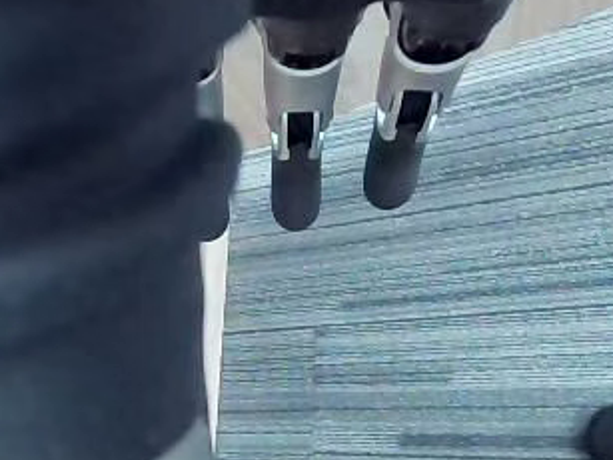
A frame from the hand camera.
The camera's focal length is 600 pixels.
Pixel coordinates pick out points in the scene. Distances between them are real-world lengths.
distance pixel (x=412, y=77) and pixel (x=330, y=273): 52.5 cm
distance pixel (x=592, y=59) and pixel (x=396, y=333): 32.2 cm
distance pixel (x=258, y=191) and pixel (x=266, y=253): 8.2 cm
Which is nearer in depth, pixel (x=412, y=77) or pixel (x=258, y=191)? pixel (x=412, y=77)
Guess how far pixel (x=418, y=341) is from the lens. 61.5 cm
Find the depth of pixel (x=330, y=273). 67.6 cm
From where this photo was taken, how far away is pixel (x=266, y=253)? 71.3 cm
